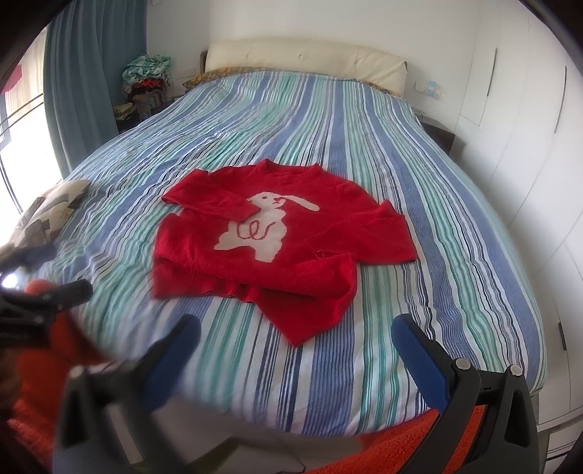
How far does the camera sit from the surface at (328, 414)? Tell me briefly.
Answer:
The camera is 22.0 centimetres from the surface at (328, 414).
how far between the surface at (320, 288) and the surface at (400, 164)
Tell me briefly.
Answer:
Estimated: 55.2 centimetres.
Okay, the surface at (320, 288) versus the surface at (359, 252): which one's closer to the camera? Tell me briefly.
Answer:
The surface at (320, 288).
